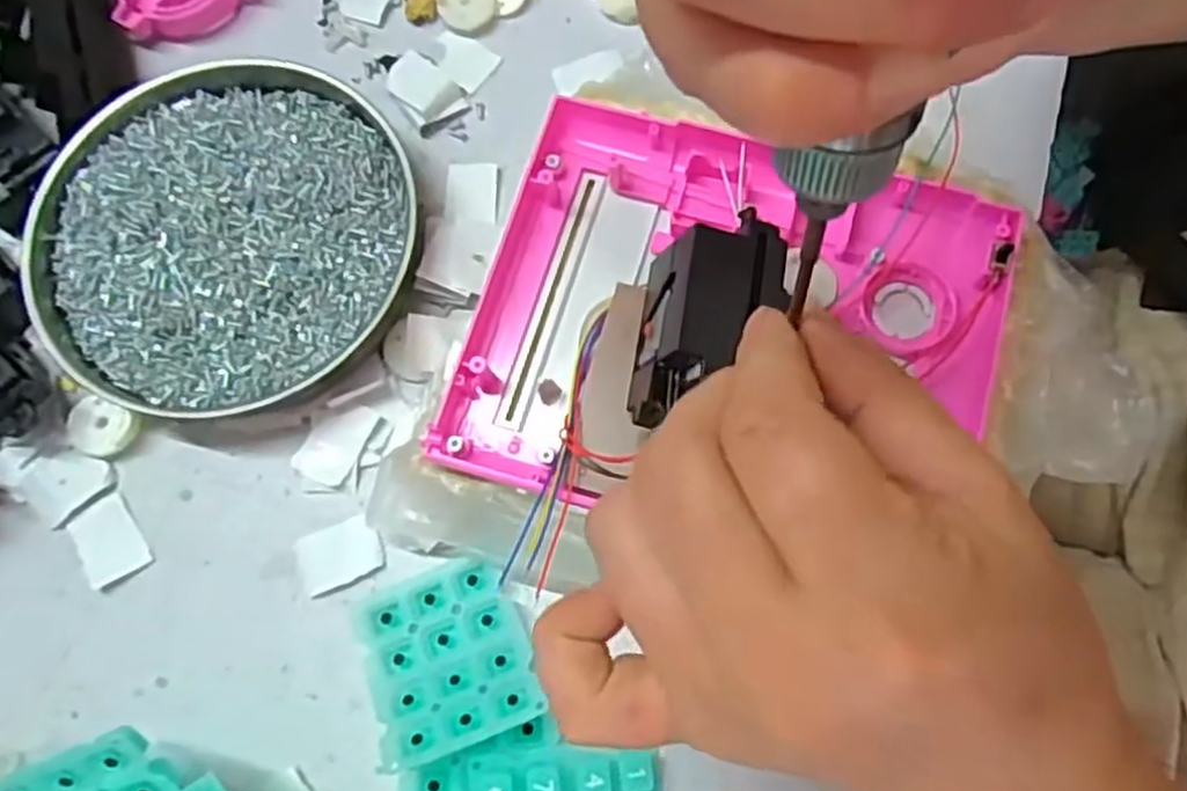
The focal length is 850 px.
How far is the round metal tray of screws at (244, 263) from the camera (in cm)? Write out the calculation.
Endpoints: (22, 238), (421, 238)
Real size ≈ 14.8 cm
Size in pixels = 421 - 22 = 399 px
Distance from the camera = focal length × real size / size in pixels = 850 × 14.8 / 399 = 31.5 cm
